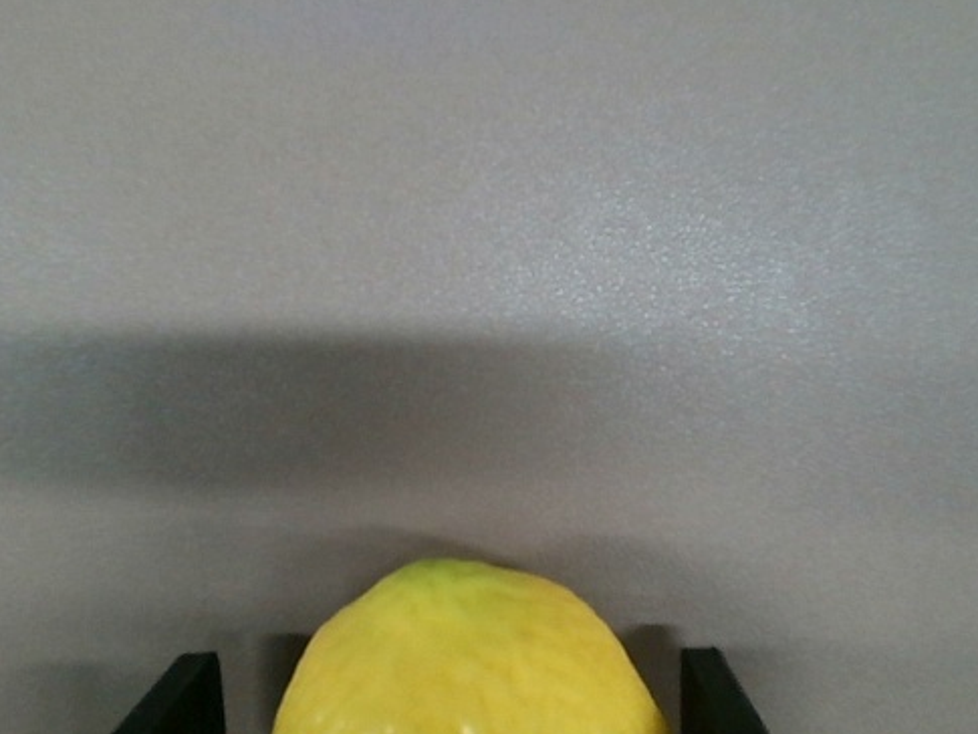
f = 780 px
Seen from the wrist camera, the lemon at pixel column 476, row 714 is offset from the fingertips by 0.6 centimeters to the right.
